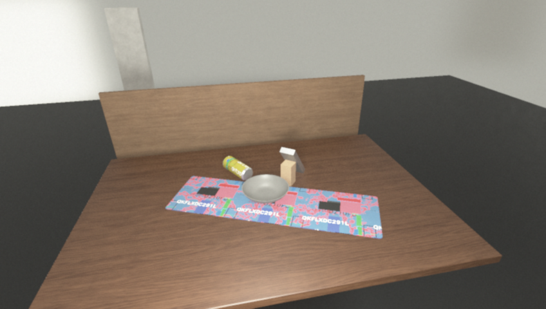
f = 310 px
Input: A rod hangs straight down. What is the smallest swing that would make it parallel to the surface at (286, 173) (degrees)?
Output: ~0 degrees.
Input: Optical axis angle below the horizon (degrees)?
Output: ~28 degrees.
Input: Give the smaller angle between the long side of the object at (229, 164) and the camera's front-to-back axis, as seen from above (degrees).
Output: ~41 degrees.
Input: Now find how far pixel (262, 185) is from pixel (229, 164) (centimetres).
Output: ~16.5 centimeters.
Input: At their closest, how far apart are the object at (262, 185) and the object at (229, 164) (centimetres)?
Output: ~3.7 centimeters.
